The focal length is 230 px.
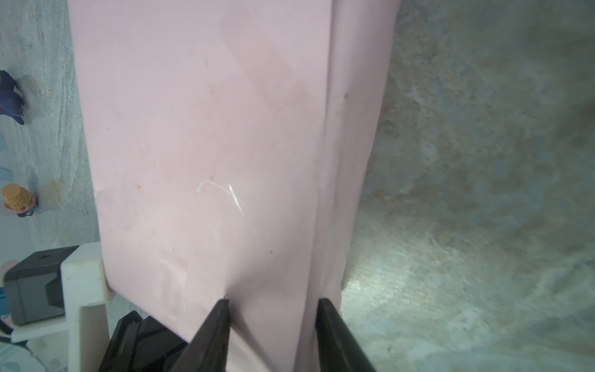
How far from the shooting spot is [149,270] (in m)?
0.11

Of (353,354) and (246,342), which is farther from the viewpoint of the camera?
(246,342)

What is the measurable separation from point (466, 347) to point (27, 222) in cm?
68.4

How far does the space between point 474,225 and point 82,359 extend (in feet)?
0.77

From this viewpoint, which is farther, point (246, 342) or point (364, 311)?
point (364, 311)

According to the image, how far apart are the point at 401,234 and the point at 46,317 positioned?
8.34 inches

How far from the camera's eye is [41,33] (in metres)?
0.27

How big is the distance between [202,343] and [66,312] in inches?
4.69

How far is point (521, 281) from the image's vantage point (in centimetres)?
12.1

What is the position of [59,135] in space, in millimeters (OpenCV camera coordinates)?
(-339, -67, 287)

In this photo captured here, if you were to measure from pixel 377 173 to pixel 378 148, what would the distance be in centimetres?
1.4

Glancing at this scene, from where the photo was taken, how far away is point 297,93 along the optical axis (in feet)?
0.21

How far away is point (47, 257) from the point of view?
125 mm

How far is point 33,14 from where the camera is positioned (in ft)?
0.87

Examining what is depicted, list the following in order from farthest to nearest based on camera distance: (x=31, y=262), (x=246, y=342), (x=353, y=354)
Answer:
(x=31, y=262)
(x=246, y=342)
(x=353, y=354)

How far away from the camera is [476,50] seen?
4.42 inches

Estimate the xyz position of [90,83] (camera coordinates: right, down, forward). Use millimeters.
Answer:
(-108, -50, 106)

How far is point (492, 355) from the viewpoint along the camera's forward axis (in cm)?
13.0

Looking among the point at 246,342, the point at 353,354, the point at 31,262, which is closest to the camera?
the point at 353,354

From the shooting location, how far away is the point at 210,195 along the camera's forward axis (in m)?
0.08

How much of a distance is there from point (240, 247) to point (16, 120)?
507mm

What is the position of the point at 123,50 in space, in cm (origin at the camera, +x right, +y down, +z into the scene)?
(-7.8, -5.6, 9.2)

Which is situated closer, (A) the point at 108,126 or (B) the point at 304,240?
(B) the point at 304,240
